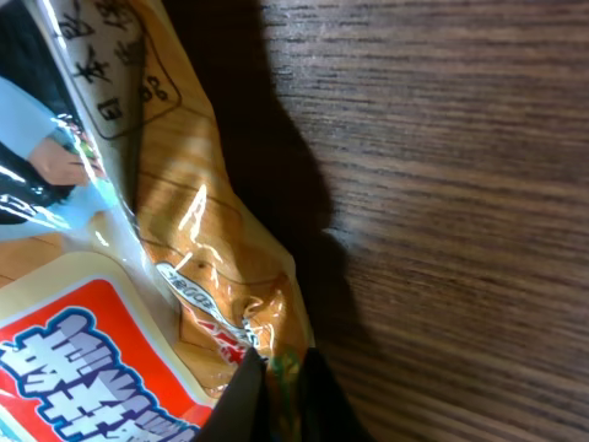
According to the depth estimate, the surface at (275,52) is 2.7 inches from the camera.
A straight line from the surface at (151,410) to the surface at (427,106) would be 3.7 inches long.
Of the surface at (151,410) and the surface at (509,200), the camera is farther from the surface at (151,410).
